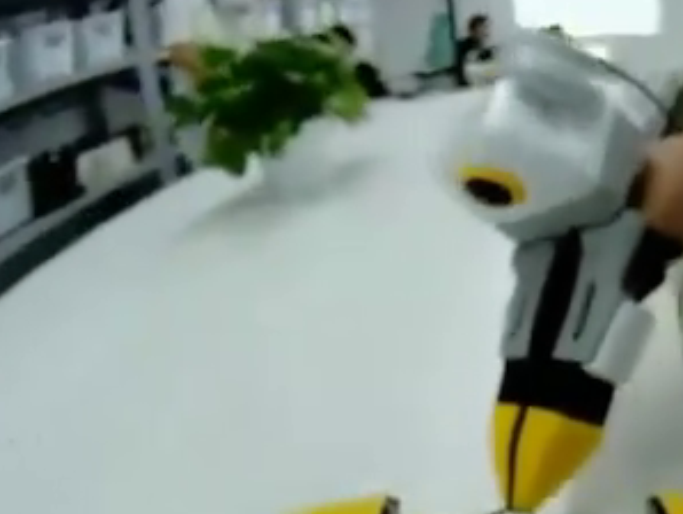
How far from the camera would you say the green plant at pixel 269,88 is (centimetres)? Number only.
77.7
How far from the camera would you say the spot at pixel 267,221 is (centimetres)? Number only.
79.7
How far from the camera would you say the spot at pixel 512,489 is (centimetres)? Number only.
17.7
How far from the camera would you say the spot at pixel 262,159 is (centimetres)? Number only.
87.0
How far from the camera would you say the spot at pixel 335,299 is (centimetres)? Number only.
50.0
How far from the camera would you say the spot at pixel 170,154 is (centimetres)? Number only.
239.0
